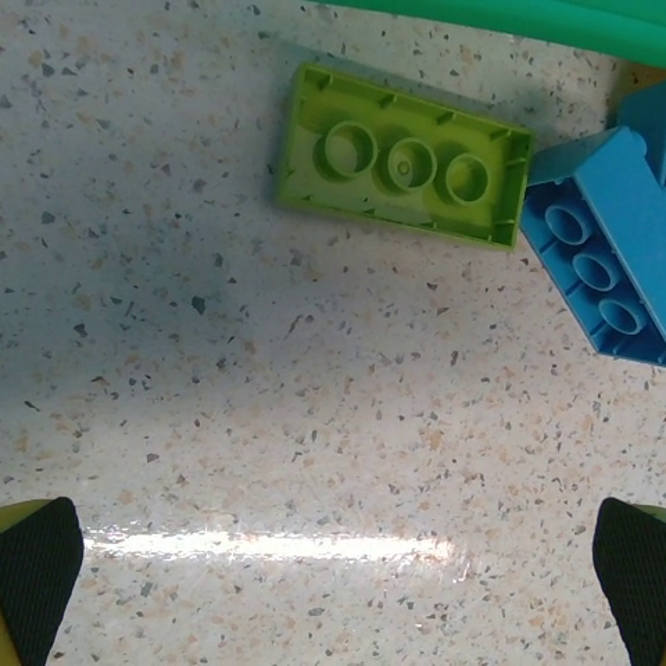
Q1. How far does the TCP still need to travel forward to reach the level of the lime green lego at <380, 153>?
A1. about 7.2 cm

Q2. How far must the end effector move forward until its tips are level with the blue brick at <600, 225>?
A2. about 6.0 cm

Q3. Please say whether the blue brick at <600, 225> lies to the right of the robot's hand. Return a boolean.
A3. true

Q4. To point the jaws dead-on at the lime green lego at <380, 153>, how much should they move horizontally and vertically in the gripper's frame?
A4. right: 1.0 cm / up: 5.2 cm

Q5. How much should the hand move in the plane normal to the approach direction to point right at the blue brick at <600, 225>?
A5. right: 6.2 cm / up: 3.7 cm

